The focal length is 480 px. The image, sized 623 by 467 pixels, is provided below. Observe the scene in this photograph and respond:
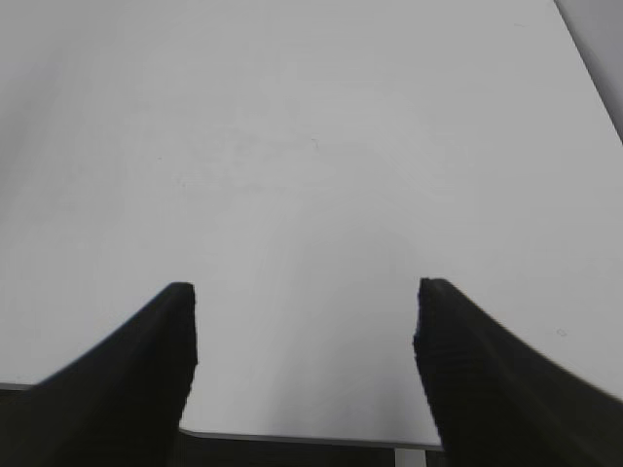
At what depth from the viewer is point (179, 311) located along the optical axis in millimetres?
104

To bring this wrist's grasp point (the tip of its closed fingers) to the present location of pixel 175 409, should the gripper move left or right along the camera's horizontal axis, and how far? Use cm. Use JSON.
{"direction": "left", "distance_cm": 2.9}

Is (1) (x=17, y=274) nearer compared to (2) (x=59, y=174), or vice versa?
(1) (x=17, y=274)

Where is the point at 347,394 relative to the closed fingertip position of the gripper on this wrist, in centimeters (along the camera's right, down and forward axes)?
(2.4, 9.7, 20.8)

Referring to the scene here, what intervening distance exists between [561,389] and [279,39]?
572mm

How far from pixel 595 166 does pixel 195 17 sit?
491 millimetres

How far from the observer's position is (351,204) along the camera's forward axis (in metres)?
0.43

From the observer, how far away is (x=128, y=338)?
0.09 meters

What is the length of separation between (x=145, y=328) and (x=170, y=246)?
1.052 feet

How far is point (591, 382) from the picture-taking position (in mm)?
336

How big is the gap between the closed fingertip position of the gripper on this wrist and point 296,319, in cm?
24.8

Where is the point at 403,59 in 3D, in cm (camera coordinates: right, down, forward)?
(10.6, -18.4, 56.5)

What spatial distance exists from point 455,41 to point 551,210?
0.873 feet

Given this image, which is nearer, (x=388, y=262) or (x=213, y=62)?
(x=388, y=262)

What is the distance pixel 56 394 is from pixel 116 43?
0.59m

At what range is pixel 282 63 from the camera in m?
0.56

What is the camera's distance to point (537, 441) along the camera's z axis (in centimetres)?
6.4

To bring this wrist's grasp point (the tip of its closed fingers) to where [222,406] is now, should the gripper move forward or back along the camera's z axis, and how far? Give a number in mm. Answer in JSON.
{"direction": "forward", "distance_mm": 203}

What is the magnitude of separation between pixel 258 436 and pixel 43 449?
0.28 meters

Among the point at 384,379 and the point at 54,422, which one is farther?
the point at 384,379

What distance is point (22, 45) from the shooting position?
56.8 centimetres

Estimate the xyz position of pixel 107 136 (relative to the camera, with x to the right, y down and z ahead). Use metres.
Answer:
(-0.205, -0.079, 0.478)

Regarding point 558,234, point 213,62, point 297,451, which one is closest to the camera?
point 297,451

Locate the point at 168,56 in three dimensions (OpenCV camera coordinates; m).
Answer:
(-0.169, -0.185, 0.560)

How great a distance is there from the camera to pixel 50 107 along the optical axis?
503 millimetres

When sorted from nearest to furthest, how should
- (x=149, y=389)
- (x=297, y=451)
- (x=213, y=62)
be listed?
(x=149, y=389), (x=297, y=451), (x=213, y=62)

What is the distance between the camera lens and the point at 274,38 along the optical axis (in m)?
0.59
